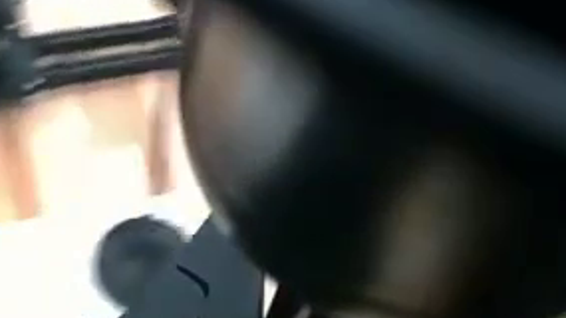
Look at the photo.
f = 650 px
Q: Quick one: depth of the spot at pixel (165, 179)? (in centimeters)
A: 64.3 centimeters
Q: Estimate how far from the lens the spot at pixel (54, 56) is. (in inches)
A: 28.3 inches
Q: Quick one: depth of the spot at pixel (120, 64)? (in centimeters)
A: 73.2 centimeters
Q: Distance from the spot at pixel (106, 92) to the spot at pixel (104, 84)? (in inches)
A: 0.5 inches
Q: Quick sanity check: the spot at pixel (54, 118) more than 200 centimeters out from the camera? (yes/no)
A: no
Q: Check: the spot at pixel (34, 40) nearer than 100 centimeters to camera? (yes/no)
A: yes
